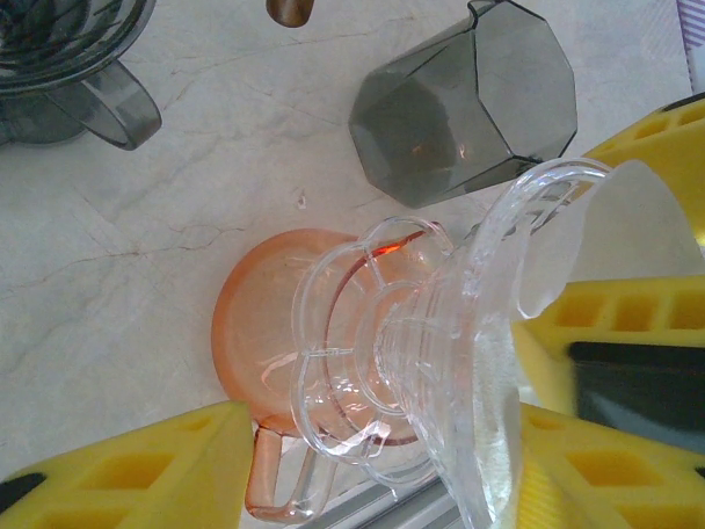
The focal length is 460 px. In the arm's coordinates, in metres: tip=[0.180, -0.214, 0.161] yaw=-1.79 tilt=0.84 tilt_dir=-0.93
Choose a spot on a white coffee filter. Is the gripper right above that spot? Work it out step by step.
White coffee filter: at (655, 220)
Spot straight below the gripper: (181, 368)
Offset right in the image ≈ 0.079 m
Offset up in the image ≈ 0.047 m
Image right, in the arm's axes = (cos(yaw), sin(yaw)) = (cos(-1.79), sin(-1.79)) = (-0.217, -0.976)
Image up, in the arm's axes = (-sin(yaw), cos(yaw)) = (0.976, -0.217)
Move = offset right × image right + offset up × image up = 0.079 × (-0.217, -0.976) + 0.047 × (0.976, -0.217) = (0.029, -0.087) m
Target = tip + move = (0.180, -0.214) + (0.029, -0.087) = (0.209, -0.301) m
Distance to move = √(0.029² + (-0.087)²) = 0.092 m
Lined up (within 0.02 m)? 0.092 ≥ 0.02, so no
